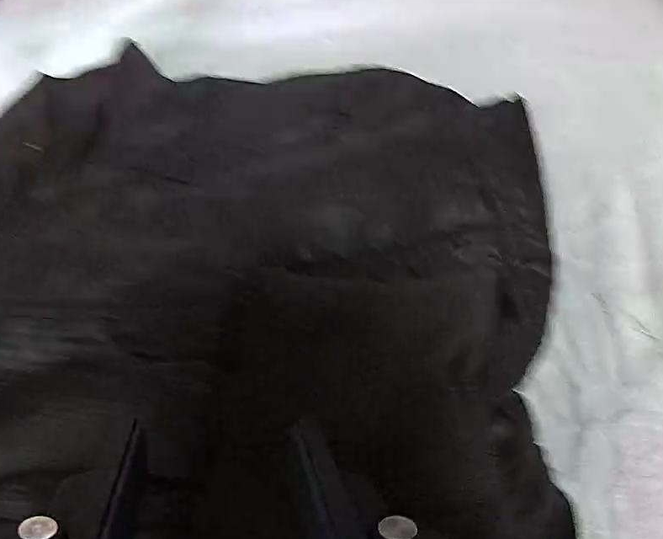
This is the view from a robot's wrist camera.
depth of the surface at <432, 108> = 22 cm
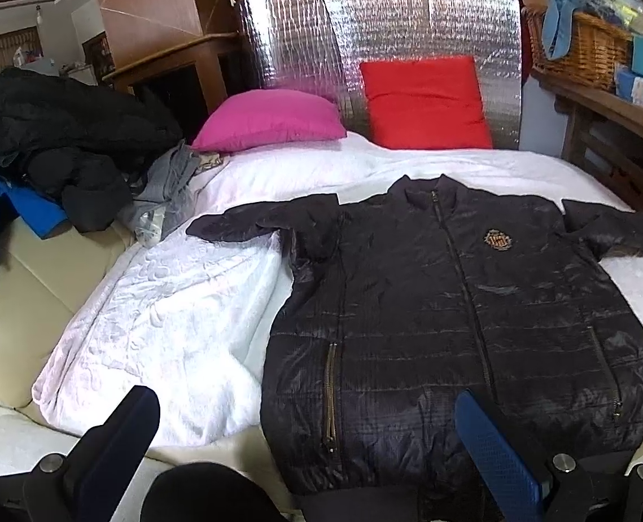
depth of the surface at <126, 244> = 76 cm
